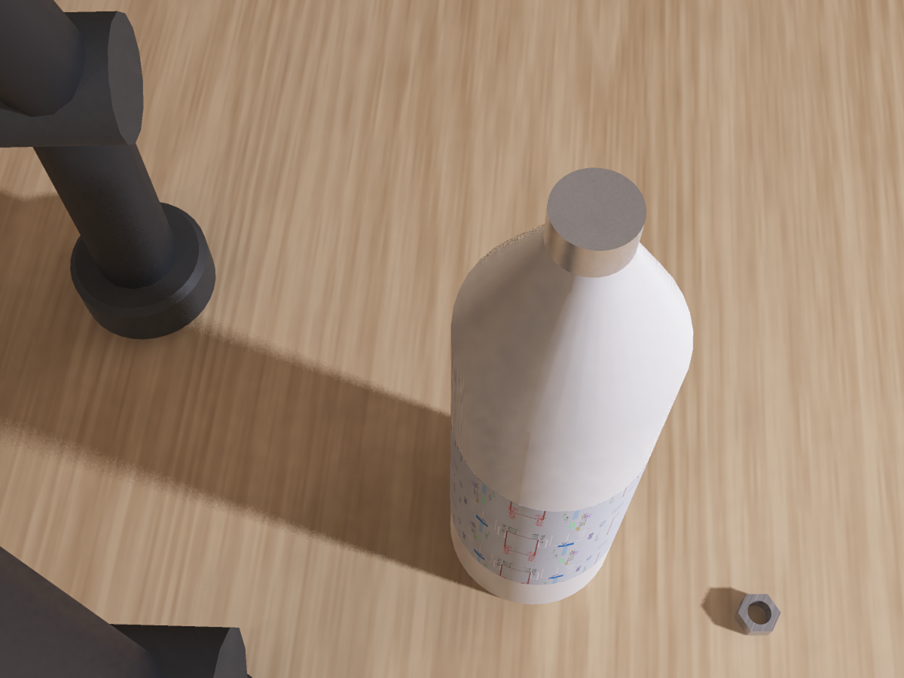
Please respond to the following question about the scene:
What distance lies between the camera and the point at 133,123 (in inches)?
20.89

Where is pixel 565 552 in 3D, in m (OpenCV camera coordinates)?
(0.052, 0.097, 0.517)

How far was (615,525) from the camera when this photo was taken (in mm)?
523

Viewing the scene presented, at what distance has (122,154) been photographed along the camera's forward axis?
55.4 cm

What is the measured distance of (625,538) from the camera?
2.022 ft

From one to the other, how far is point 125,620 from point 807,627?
1.174ft

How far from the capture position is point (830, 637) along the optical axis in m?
0.592

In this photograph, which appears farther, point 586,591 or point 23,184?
point 23,184

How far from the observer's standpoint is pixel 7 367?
66.2 cm

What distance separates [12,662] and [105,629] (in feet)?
0.297

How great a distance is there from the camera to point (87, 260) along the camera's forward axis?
65.4cm

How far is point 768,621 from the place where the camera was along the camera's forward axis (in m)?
0.588

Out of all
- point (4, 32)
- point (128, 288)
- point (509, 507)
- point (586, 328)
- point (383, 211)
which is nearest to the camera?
point (586, 328)

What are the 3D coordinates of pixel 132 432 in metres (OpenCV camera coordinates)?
(-0.181, 0.053, 0.644)

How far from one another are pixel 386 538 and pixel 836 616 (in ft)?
0.795

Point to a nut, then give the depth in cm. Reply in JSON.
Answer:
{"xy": [763, 604], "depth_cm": 59.4}

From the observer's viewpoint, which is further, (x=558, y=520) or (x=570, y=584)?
(x=570, y=584)

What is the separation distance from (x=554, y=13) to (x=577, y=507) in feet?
1.445
